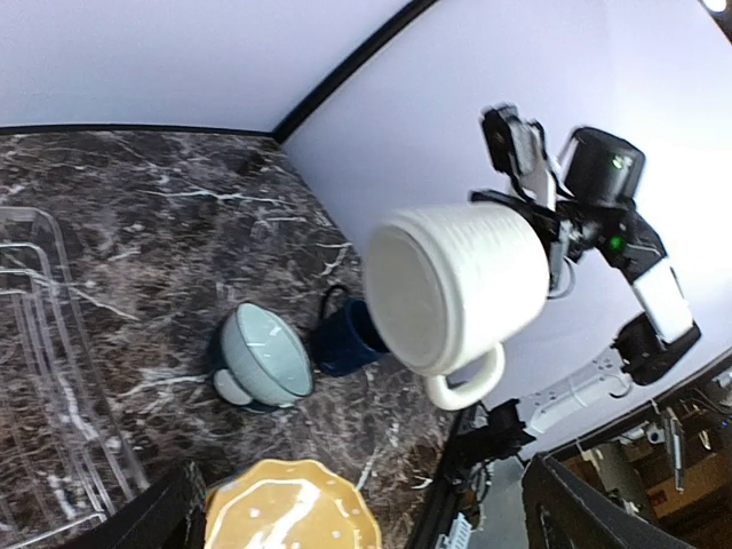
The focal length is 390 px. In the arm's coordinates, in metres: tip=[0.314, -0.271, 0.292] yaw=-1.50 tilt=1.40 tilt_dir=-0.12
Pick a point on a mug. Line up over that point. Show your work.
Mug: at (458, 286)
Spot straight below the gripper: (107, 542)
Error right in the image ≈ 0.056 m
Error up in the image ≈ 0.113 m
Image right, in the arm's axes = (cos(yaw), sin(yaw)) = (cos(-1.50), sin(-1.50)) = (0.071, -0.997)
Image up, in the arm's axes = (-sin(yaw), cos(yaw)) = (0.997, 0.071)
Move = error right · image right + error up · image up = 0.056 · (0.071, -0.997) + 0.113 · (0.997, 0.071) = (0.117, -0.048) m
Goal = tip + move = (0.314, -0.271) + (0.117, -0.048) = (0.431, -0.319) m
Length of the move = √(0.117² + (-0.048)²) = 0.126 m
Lined up before the move (within 0.02 m)? 0.126 ≥ 0.02, so no
